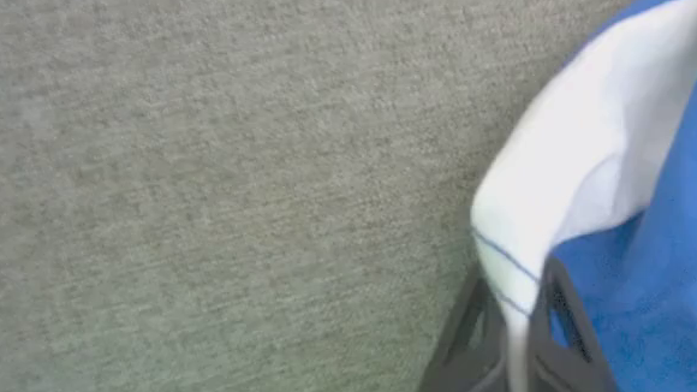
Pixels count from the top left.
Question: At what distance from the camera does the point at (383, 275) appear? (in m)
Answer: about 0.112 metres

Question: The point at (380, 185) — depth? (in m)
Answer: about 0.113 metres

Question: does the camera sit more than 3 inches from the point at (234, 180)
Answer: yes

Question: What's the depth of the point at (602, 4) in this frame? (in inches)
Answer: about 4.6 inches

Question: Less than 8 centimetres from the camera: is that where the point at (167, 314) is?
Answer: no

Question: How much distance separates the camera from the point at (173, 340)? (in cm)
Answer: about 11.1 centimetres

